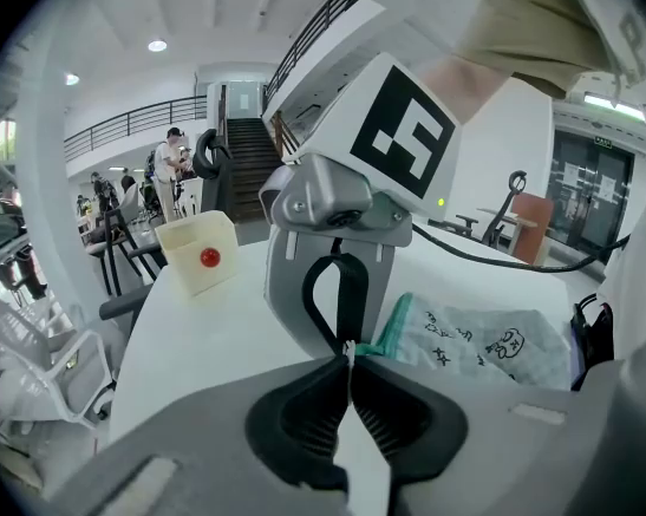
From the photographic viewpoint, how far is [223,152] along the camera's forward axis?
636 millimetres

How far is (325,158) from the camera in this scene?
0.283 ft

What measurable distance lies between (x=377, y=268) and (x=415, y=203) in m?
0.054

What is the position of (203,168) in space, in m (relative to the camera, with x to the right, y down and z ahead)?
(-0.425, -0.318, 0.543)

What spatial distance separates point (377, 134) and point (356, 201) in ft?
0.131

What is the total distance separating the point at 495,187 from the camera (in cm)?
148.6

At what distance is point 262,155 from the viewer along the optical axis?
3748mm

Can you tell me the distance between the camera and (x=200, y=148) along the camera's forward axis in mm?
514

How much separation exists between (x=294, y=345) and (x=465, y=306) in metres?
0.241

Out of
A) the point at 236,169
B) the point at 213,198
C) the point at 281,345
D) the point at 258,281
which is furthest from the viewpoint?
the point at 236,169

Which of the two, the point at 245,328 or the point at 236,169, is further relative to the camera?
the point at 236,169

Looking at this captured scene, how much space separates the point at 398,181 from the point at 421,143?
3.1 cm

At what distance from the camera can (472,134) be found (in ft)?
5.128

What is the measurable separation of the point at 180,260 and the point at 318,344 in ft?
0.774

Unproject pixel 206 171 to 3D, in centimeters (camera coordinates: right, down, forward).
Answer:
(-43.2, -31.7, 56.9)

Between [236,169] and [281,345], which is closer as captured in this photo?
[281,345]

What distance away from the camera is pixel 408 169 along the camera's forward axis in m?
0.095

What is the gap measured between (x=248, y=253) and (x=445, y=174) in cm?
39.0

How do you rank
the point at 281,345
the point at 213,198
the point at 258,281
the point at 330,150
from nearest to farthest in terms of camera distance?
the point at 330,150 → the point at 281,345 → the point at 258,281 → the point at 213,198

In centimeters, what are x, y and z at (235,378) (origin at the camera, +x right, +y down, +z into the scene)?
(-8.6, 11.3, 14.2)

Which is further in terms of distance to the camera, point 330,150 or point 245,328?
point 245,328

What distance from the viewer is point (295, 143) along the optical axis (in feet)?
10.282

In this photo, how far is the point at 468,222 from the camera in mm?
1296
